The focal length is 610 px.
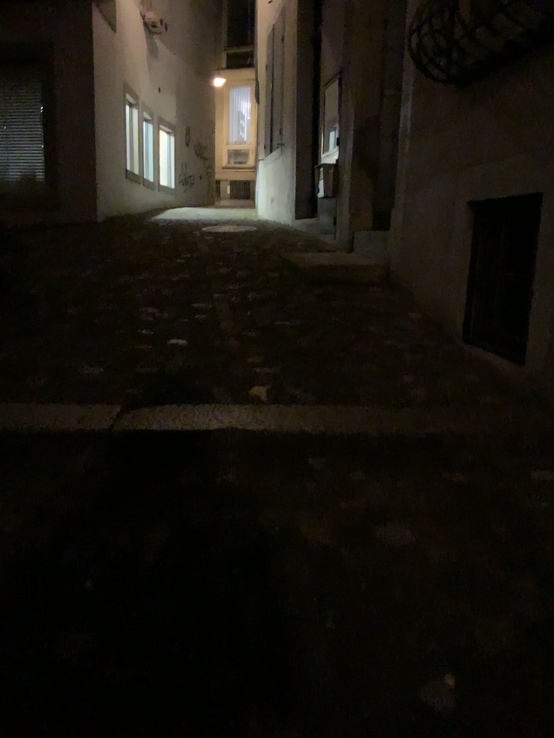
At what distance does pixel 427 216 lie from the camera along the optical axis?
3.71 m

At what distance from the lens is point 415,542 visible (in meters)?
1.78

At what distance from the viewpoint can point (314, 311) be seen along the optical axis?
3.72 metres

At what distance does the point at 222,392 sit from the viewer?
8.28 ft

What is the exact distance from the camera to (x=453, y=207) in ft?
11.0

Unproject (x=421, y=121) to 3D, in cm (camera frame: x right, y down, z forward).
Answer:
(89, -147, 375)

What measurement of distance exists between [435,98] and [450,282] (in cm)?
110

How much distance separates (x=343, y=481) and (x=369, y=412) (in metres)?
0.40

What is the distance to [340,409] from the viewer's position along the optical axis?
2363 mm

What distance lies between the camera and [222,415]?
226cm

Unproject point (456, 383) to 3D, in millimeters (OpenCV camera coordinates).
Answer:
(807, 101, 2738)

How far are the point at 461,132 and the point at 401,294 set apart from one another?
122 cm

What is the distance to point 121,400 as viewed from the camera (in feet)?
7.84

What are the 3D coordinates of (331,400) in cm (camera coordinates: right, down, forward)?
(23, 16, 249)

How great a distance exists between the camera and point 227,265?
4.85 metres
